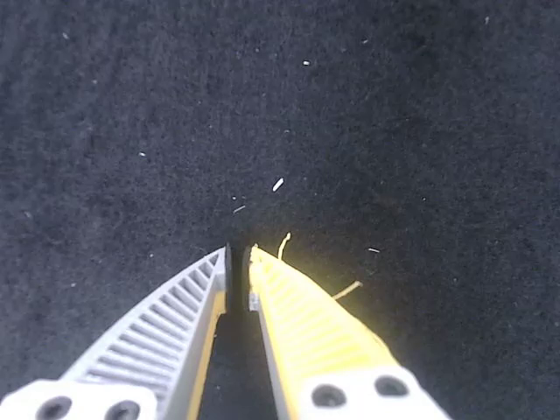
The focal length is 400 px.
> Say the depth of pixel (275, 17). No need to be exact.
Relative to the camera, pixel (275, 17) sits at a depth of 13 centimetres.
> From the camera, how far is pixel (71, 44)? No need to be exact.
From where the picture was taken, pixel (71, 44) is about 13 centimetres away.
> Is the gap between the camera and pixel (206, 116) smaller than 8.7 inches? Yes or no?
yes
